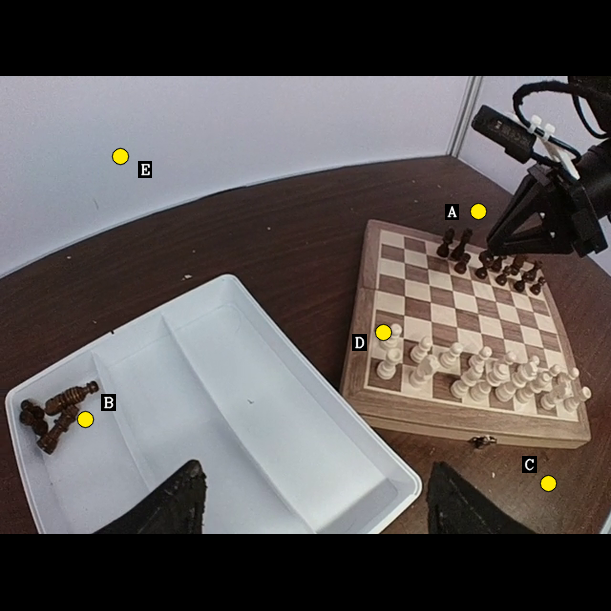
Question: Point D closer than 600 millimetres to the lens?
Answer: Yes

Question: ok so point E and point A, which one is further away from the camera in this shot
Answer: Of point E and point A, the more remote from the camera is point A.

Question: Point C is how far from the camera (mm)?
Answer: From where the picture was taken, point C is about 235 millimetres away.

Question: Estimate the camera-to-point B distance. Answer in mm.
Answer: In camera coordinates, point B has a depth of 240 millimetres.

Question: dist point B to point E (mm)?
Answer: As the crow flies, point B to point E is 373 millimetres.

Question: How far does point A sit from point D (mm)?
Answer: A straight line from point D to point A would be 421 millimetres long.

